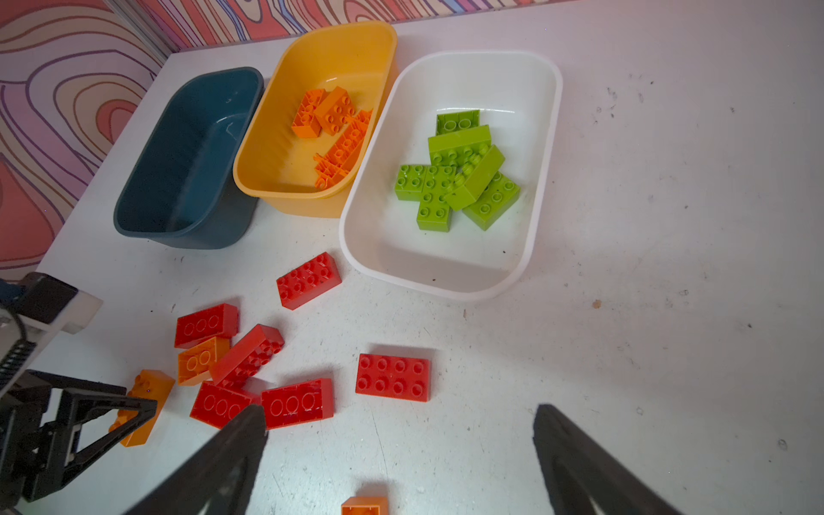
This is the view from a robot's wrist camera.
If a scanner read the photo column by column starting from the right, which would it reach first: the studs-up red lego at (396, 378) or the orange brick at (152, 383)?

the studs-up red lego

In a copy of this image mirrored top-to-bottom, is the orange brick at (152, 383) to the right or left of the studs-up red lego at (396, 378)?

left

